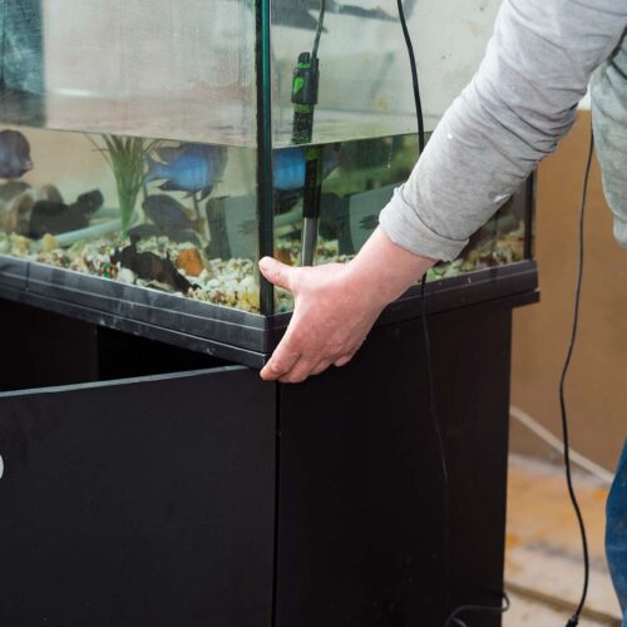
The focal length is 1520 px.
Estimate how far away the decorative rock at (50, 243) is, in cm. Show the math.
Opposite edges: (49, 233), (49, 251)
Real size: about 2.1 cm
Apparent size = 251 - 233 = 18 px
Depth = focal length * real size / apparent size = 1520 * 2.1 / 18 = 177.3 cm
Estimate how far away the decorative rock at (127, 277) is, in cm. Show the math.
Opposite edges: (117, 277), (135, 277)
Real size: about 2.1 cm
Apparent size = 135 - 117 = 18 px
Depth = focal length * real size / apparent size = 1520 * 2.1 / 18 = 177.3 cm
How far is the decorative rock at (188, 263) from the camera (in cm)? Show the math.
Opposite edges: (191, 246), (191, 276)
Real size: about 3.2 cm
Apparent size = 276 - 246 = 30 px
Depth = focal length * real size / apparent size = 1520 * 3.2 / 30 = 162.1 cm
